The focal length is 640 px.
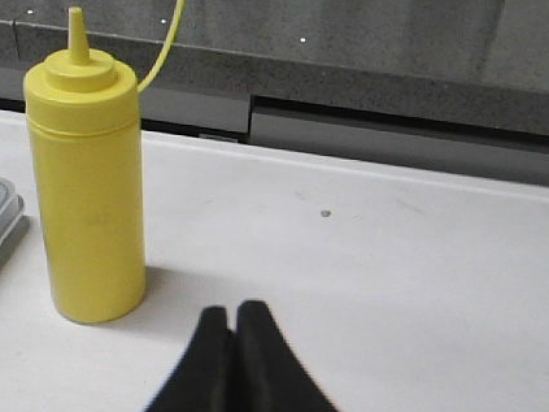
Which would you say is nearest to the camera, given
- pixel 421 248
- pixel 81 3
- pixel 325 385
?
pixel 325 385

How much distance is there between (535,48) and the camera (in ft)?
2.03

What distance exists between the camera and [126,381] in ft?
1.26

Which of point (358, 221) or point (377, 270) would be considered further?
point (358, 221)

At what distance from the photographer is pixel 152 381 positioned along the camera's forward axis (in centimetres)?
38.5

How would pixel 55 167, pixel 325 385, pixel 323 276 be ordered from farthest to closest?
pixel 323 276 → pixel 325 385 → pixel 55 167

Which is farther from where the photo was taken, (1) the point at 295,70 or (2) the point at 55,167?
(1) the point at 295,70

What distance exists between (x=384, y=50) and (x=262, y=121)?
0.425ft

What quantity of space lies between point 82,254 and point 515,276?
319mm

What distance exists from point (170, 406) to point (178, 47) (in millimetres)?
513

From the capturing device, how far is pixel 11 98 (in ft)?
2.07

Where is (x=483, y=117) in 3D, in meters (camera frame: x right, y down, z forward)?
(0.179, -0.076, 0.561)

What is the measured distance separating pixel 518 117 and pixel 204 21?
29.7 centimetres

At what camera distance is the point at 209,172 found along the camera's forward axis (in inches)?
22.58

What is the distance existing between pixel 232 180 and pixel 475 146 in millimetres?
224

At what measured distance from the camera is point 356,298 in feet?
1.52

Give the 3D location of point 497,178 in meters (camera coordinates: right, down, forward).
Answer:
(0.207, -0.026, 0.612)

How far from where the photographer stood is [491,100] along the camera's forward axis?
21.71 inches

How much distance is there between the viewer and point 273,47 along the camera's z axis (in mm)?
573

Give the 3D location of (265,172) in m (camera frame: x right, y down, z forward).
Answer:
(-0.008, -0.031, 0.582)

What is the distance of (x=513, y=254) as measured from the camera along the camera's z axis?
20.43 inches

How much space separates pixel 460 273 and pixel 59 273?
0.29m

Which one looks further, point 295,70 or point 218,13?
point 218,13
